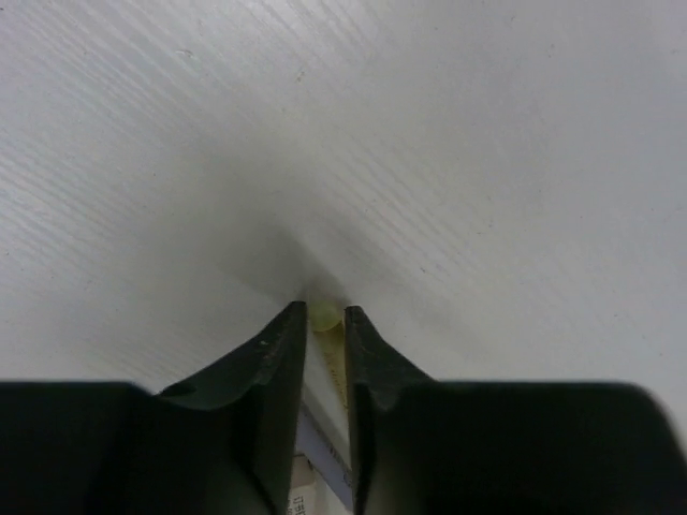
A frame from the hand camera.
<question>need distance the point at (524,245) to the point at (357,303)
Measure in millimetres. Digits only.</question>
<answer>68</answer>
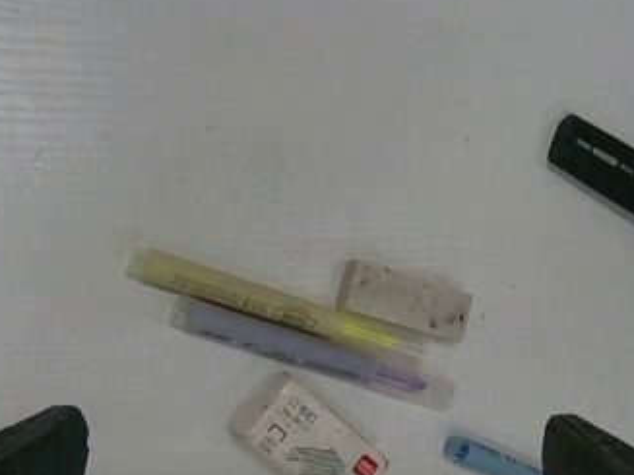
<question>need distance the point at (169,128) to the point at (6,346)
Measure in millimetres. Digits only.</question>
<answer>93</answer>
